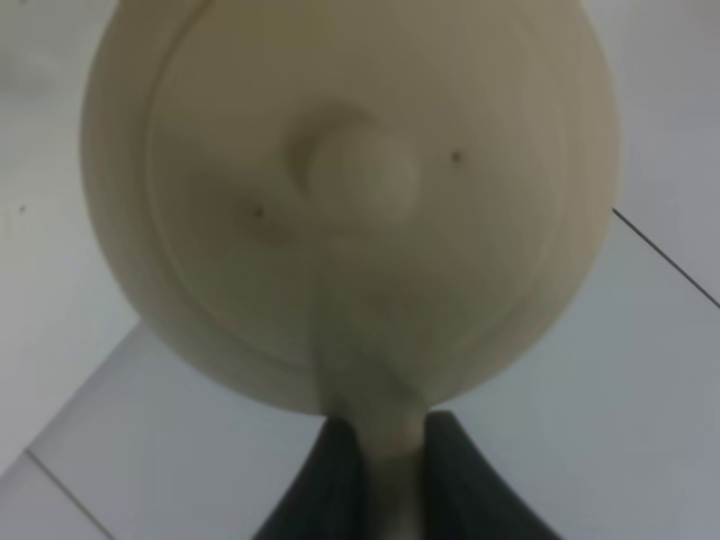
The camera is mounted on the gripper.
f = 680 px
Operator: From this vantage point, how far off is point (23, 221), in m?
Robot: 0.240
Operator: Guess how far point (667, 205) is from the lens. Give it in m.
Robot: 0.440
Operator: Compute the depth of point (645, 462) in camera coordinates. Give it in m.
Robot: 0.477
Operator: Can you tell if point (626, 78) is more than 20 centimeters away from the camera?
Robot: Yes
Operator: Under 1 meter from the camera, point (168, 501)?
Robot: Yes
